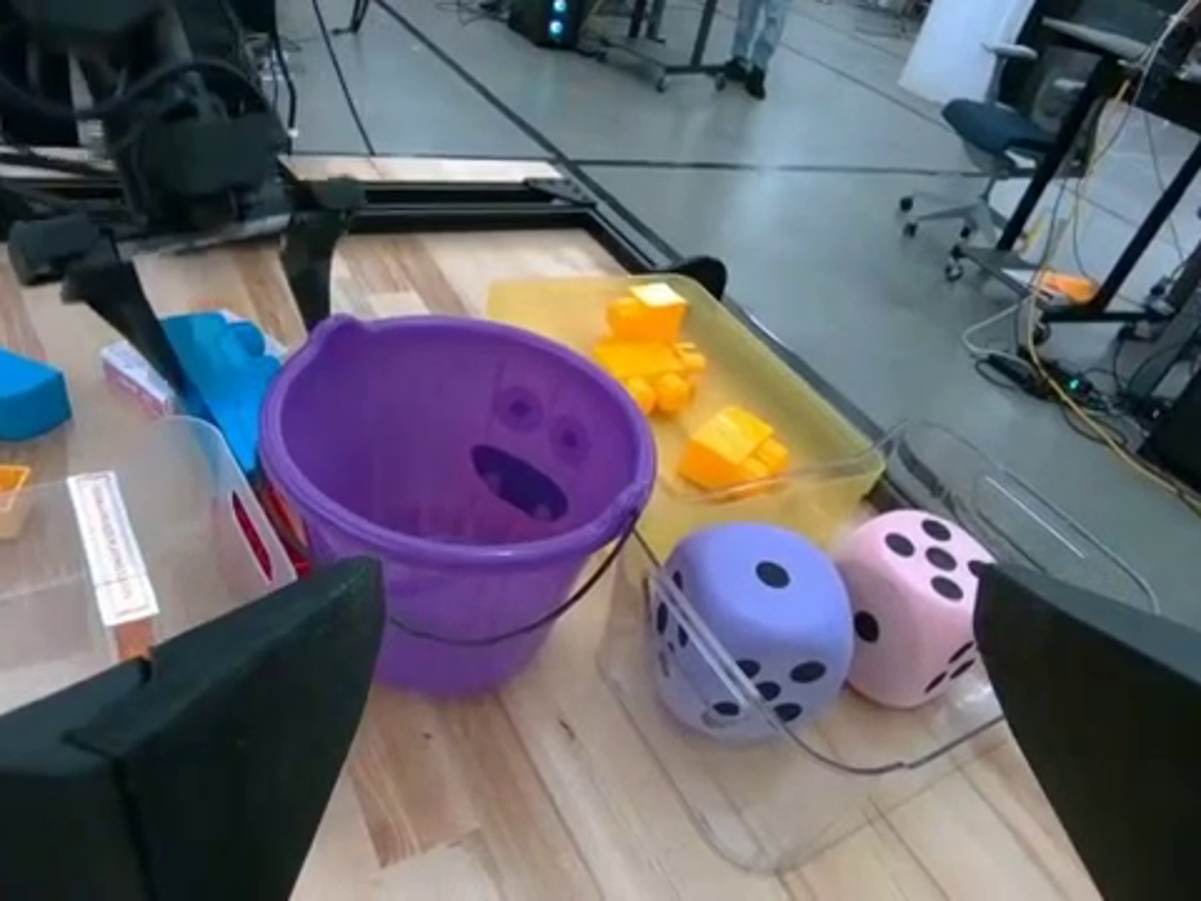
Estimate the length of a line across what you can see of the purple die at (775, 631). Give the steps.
True size ~ 9.2 cm
Edges: (654, 631), (851, 631)
Size in the image = 851 - 654 = 197 px
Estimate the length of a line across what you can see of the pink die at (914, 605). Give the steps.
True size ~ 10.4 cm
Edges: (914, 511), (914, 704)
Size in the image = 704 - 511 = 193 px
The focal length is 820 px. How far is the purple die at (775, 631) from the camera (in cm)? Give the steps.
Distance from the camera = focal length * true size / size in the image = 820 * 9.2 / 197 = 38.3 cm
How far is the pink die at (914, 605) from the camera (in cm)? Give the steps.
Distance from the camera = focal length * true size / size in the image = 820 * 10.4 / 193 = 44.2 cm
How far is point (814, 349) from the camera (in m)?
2.728
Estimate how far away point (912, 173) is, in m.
4.540
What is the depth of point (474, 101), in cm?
392.7
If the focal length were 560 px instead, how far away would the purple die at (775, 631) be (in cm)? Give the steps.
Distance from the camera = focal length * true size / size in the image = 560 * 9.2 / 197 = 26.2 cm
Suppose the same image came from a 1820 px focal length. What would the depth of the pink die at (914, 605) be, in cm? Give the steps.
Distance from the camera = focal length * true size / size in the image = 1820 * 10.4 / 193 = 98.1 cm
